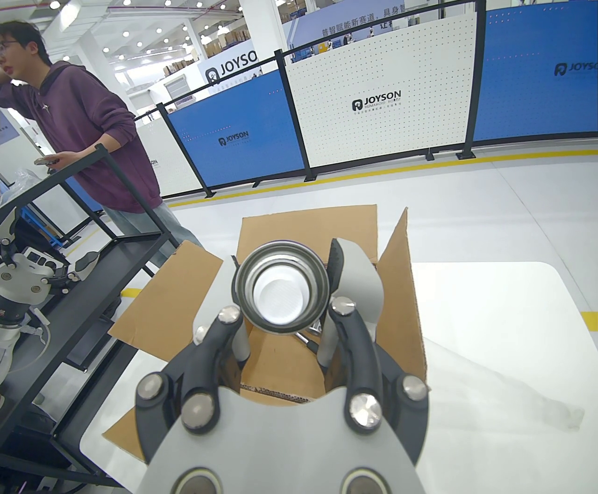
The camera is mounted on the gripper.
The actual distance between pixel (451, 144) and pixel (135, 439) is close to 2.647 metres.
The distance between the lens and pixel (332, 132) is 2.168 metres.
Of the two, pixel (473, 331) and pixel (451, 144), the one nearest the camera is pixel (473, 331).
The z-distance from the camera to pixel (135, 439) is 0.255 metres.
The camera is separated from pixel (463, 468) by 0.287 metres.
Seen from the camera, pixel (101, 461) lies further off than pixel (238, 289) by about 0.346 metres.
